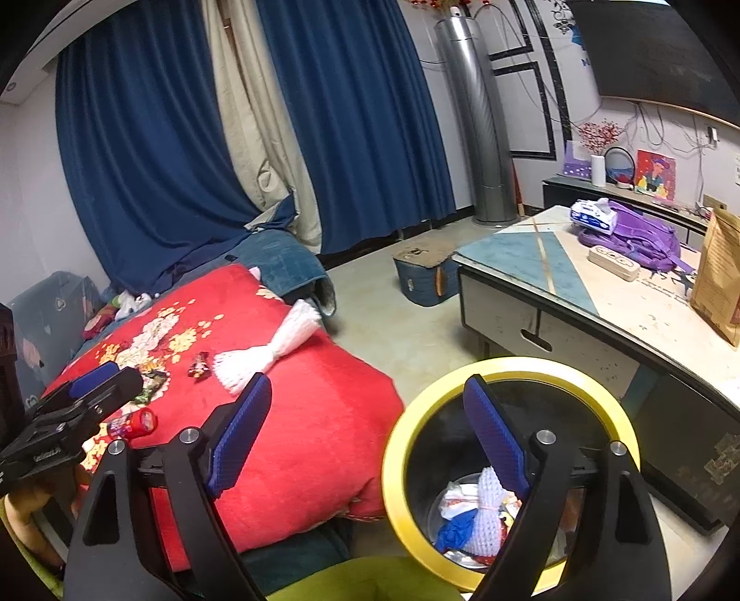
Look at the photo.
Prompt: Is it the surface at 336,246 or the surface at 262,218 that's farther from the camera?
Response: The surface at 336,246

Prompt: Depth of the surface at 239,406 from the viewer?
Response: 0.09 m

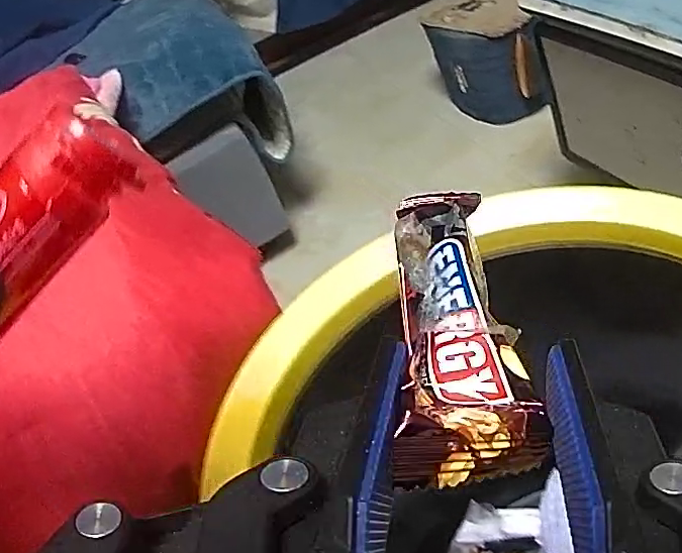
Prompt: Is it the surface at 175,113 or the surface at 417,275 that's farther from the camera?
Response: The surface at 175,113

Prompt: Depth of the surface at 60,355 from the viewer?
Response: 0.26 m

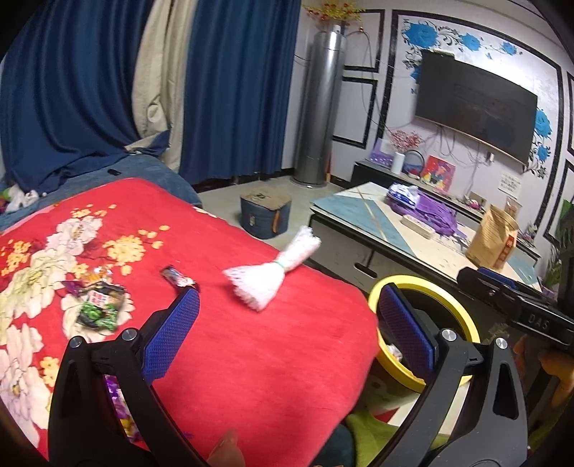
Prompt: Is it the surface at 225,370 or the surface at 134,130 that's farther from the camera?
Response: The surface at 134,130

Prompt: Depth of the surface at 320,227 from the viewer?
Response: 0.91 m

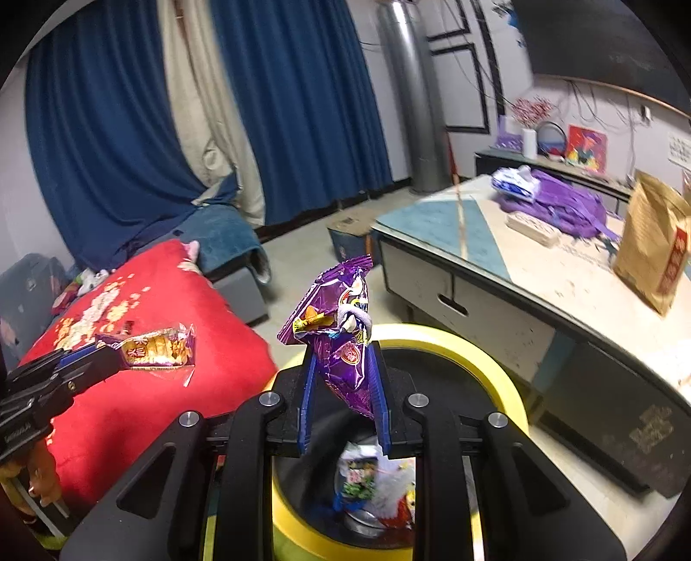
Prompt: Is it the surface at 325,304 or the surface at 543,230 that's farther from the camera?
Response: The surface at 543,230

Prompt: Depth of the surface at 456,138 from the viewer?
Response: 1.92 m

